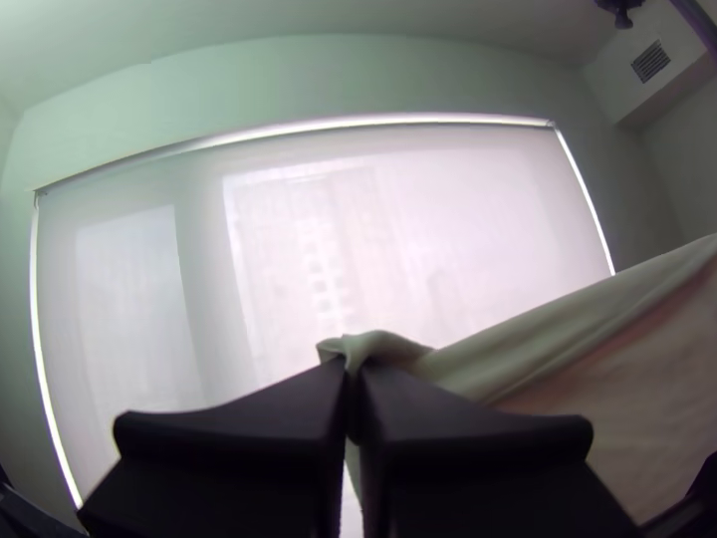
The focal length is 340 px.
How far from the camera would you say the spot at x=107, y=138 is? 34.4 inches
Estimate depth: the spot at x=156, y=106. 36.9 inches
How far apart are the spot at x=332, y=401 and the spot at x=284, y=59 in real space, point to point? 51.8 inches
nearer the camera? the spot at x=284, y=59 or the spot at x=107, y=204 The spot at x=107, y=204
